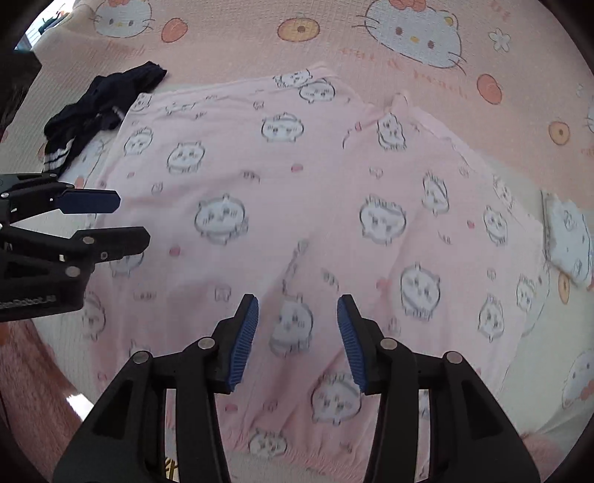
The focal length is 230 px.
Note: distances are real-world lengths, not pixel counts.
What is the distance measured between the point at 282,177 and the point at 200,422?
0.195m

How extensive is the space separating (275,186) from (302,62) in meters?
0.250

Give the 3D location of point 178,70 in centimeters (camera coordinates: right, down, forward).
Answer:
(-21.7, -32.8, 28.2)

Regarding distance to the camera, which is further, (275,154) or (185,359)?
(275,154)

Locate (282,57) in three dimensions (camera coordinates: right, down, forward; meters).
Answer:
(-0.023, -0.317, 0.281)

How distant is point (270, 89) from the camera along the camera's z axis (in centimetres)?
24.4

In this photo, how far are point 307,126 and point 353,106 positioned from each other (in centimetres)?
7.4

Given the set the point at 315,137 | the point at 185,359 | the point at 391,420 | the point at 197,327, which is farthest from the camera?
the point at 315,137

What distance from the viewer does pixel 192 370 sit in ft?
0.214

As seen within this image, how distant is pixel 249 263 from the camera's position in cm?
17.7

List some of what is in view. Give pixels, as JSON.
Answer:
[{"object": "bed cover", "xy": [229, 48]}]

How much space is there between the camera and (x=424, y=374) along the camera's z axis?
0.067 meters

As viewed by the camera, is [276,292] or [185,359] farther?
[276,292]

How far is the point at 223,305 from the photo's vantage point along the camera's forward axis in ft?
0.540

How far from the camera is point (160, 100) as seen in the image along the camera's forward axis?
242 millimetres

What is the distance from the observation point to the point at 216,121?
224 mm

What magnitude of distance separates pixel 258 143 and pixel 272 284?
143mm

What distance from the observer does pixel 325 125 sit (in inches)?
8.92
